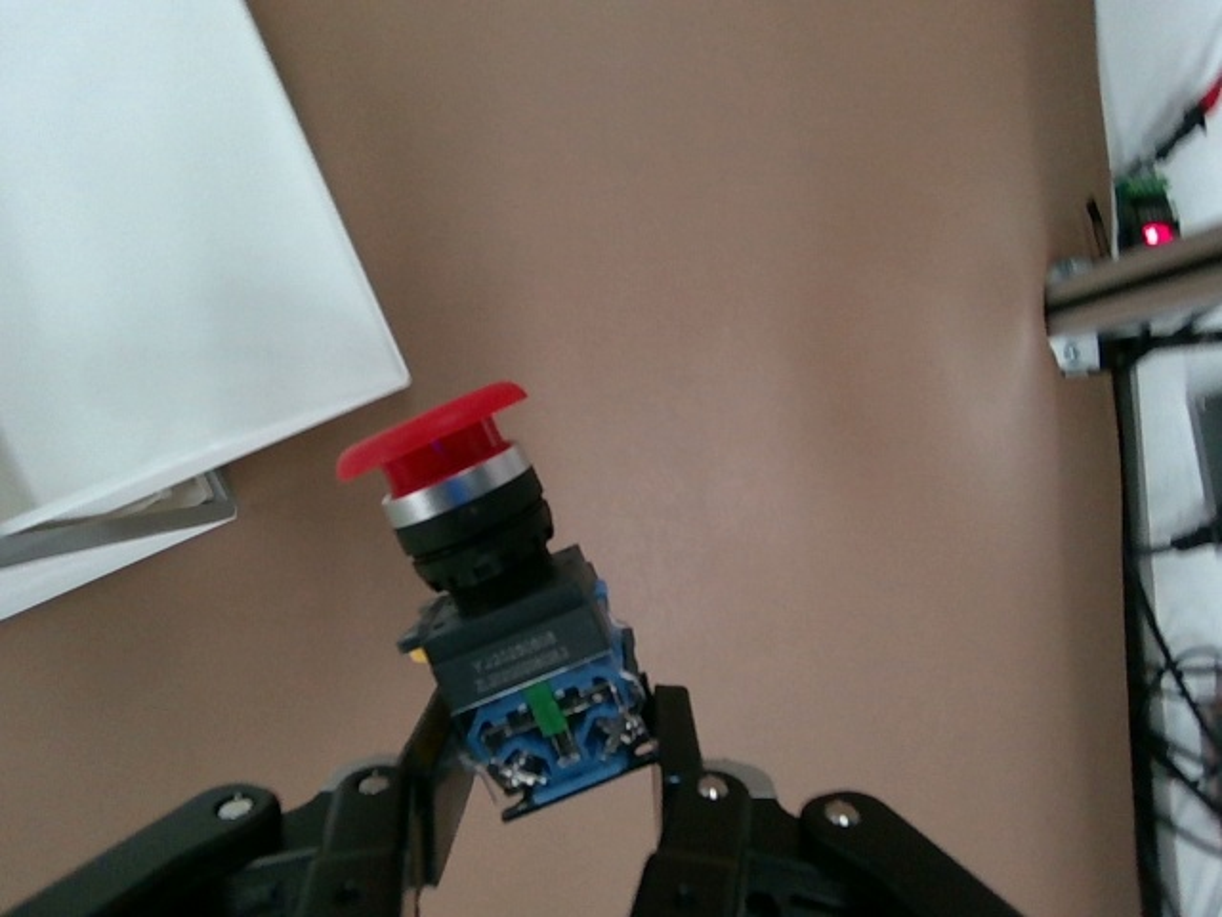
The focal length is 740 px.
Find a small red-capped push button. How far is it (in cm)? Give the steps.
Position in the image: (451, 438)
Endpoints: (423, 415), (450, 476)
Size in pixels = √((450 - 423)² + (476 - 415)²) = 67 px
Actual size ≈ 1.2 cm
Distance = focal length · actual size / size in pixels = 740 · 1.2 / 67 = 13.3 cm
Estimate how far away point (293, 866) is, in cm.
10.4
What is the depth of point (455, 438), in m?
0.137
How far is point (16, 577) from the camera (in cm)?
31.7
